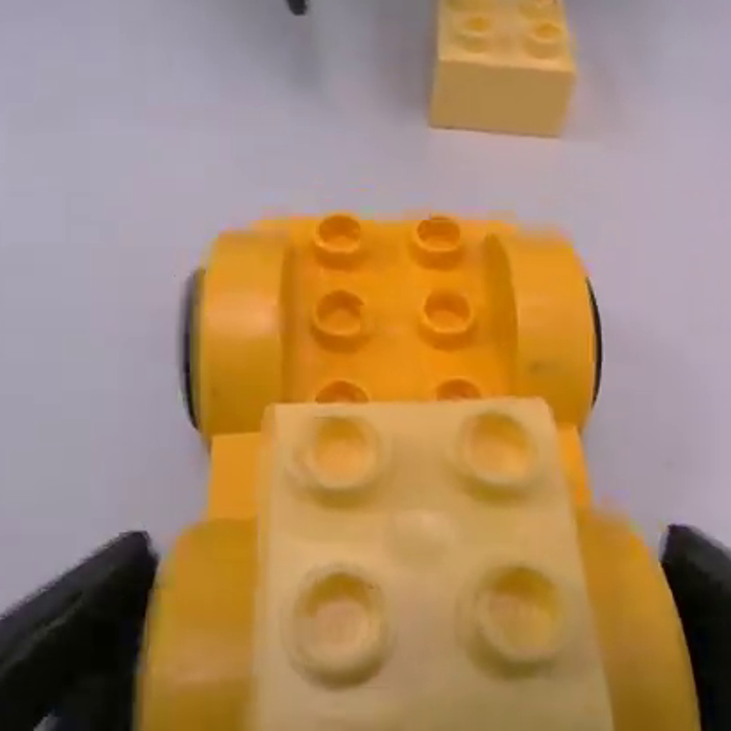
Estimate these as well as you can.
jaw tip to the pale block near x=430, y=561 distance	0.030m.
